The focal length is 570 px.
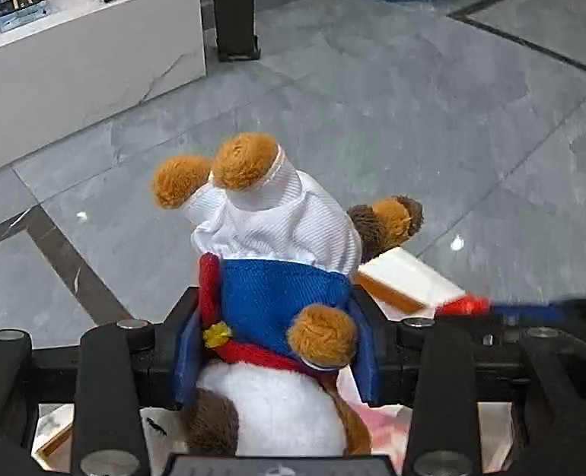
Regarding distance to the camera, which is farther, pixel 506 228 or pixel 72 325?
pixel 506 228

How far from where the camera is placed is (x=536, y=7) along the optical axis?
1681 mm

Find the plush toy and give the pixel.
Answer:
(275, 265)

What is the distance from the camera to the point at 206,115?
1254mm

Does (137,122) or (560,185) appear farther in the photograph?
(137,122)

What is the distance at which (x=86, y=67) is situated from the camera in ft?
4.121

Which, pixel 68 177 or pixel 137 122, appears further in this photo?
pixel 137 122

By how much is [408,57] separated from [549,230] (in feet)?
2.178

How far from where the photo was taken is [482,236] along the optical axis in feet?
3.267

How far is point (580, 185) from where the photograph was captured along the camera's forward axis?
1.081 m

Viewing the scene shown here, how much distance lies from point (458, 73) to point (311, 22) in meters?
0.473

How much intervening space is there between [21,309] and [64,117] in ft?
1.920

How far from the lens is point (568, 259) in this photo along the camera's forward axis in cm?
94.7

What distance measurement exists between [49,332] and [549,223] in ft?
2.982

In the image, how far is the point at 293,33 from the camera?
1.527 metres

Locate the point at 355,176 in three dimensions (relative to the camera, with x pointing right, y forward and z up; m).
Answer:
(0.122, 1.110, 0.121)

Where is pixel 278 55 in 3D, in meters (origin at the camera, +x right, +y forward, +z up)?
(-0.036, 1.435, 0.474)

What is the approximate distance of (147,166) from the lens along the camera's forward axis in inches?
44.69
